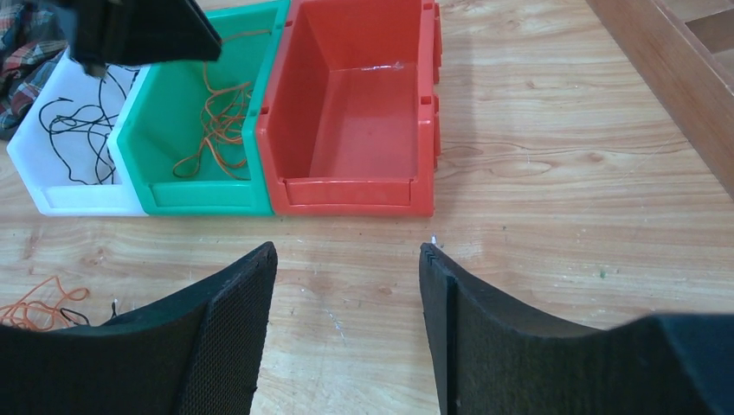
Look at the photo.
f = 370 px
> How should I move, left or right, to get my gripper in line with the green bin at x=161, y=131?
Left
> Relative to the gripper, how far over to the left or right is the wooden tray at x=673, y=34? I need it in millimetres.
Right 218 mm
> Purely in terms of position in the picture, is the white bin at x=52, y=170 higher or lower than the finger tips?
Higher
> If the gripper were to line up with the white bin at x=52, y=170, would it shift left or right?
Left
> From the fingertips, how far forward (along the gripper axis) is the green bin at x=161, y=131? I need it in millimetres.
172 mm
